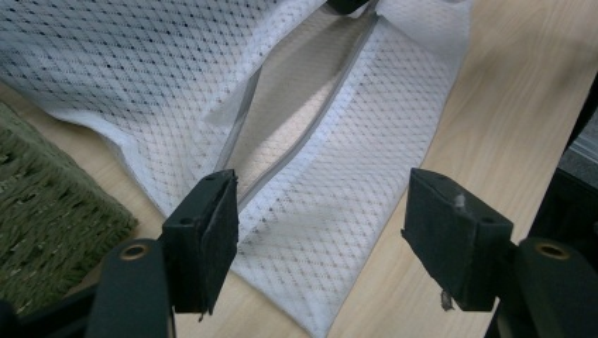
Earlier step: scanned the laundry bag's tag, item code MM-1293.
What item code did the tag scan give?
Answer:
The tag scan gave item code MM-1293.
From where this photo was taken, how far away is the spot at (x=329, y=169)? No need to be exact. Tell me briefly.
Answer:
The distance between the lens and the spot at (x=329, y=169) is 8 inches.
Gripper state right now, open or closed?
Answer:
It's open.
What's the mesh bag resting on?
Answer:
The mesh bag is on the light wood-grain surface.
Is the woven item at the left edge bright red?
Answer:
No, the woven item at the left edge is green.
